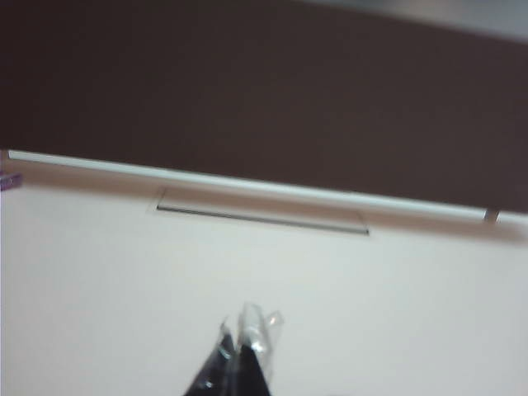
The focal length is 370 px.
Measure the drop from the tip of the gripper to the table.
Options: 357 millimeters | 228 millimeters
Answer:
228 millimeters
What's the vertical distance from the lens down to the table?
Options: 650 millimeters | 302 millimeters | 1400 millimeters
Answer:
302 millimeters
